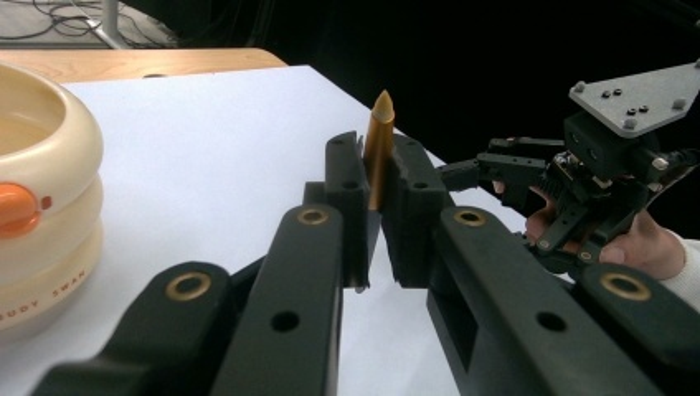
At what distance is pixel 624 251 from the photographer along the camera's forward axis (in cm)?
23.0

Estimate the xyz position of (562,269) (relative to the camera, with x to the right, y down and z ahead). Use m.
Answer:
(0.134, 0.045, 0.222)

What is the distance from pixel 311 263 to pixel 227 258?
20.9 centimetres

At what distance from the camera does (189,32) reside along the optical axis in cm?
183.8

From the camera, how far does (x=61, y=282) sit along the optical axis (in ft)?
0.574

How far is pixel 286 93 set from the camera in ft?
1.637

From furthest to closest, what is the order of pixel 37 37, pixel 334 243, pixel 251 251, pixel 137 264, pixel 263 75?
pixel 37 37 > pixel 263 75 > pixel 251 251 > pixel 137 264 > pixel 334 243

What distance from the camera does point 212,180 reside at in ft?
1.008

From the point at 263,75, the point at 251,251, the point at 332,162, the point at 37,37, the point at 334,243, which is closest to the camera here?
the point at 334,243

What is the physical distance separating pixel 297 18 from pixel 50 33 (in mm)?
1111

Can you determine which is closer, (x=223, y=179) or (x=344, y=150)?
(x=344, y=150)

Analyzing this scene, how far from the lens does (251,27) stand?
5.277 feet

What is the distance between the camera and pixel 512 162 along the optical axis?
27.1 centimetres

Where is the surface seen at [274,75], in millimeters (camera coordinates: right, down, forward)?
(-109, -183, 532)

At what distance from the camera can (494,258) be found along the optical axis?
6.4 cm

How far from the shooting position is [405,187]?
86mm

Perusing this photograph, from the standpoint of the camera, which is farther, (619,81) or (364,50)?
(364,50)

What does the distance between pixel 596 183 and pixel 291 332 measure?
10.15 inches

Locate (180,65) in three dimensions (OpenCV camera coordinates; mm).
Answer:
(-229, -181, 485)

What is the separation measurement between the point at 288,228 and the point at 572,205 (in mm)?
230

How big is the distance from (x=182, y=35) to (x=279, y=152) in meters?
1.879

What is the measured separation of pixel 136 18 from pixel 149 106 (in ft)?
7.107

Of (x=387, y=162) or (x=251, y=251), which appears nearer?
(x=387, y=162)
